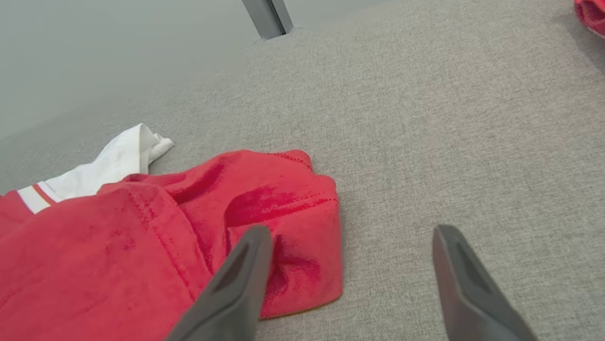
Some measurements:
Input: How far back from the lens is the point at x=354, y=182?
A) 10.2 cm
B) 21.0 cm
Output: B
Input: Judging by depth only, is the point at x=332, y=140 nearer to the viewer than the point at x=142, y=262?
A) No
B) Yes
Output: A
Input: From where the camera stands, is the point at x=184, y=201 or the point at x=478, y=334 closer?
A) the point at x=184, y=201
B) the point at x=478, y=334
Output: B
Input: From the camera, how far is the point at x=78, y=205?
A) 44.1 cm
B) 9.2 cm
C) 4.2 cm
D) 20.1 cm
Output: D
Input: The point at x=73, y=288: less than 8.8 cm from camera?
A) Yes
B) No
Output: B
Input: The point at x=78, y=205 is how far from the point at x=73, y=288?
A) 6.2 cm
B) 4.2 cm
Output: B
